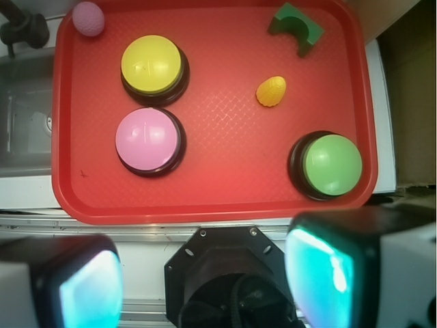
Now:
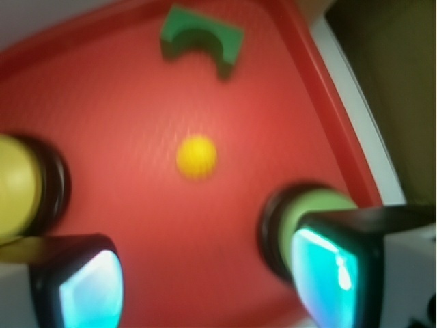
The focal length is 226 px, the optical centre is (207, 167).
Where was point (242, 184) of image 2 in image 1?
[291, 121]
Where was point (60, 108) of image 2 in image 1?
[197, 38]
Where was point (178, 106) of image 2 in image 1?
[268, 61]
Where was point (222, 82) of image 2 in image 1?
[299, 57]
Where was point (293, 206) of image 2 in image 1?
[320, 138]
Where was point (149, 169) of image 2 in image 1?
[238, 91]
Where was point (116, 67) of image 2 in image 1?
[238, 26]
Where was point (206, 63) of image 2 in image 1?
[293, 43]
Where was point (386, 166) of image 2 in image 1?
[389, 150]
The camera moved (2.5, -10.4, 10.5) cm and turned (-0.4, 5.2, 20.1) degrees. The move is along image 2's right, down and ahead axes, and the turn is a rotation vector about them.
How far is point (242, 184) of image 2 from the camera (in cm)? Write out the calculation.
Same point in image 1: (291, 121)
Lens distortion: small
Without the rotation = (291, 121) rotated by (0.4, -5.2, -20.1) degrees = (248, 99)
Shift in y = 99 - 184 = -85 px
Pixels from centre = 99 - 167 = -68 px
Depth = (focal length * move down - pixels from centre * move ahead) / shift = (226 * (-10.4) - (-68) * 10.5) / (-85) = (-2350.4 - (-714)) / (-85) = -1636.4 / (-85) = 19.3 cm
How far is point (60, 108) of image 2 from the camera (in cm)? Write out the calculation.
Same point in image 1: (197, 38)
Lens distortion: too large to triangulate
Estimated depth ~ 18.1 cm
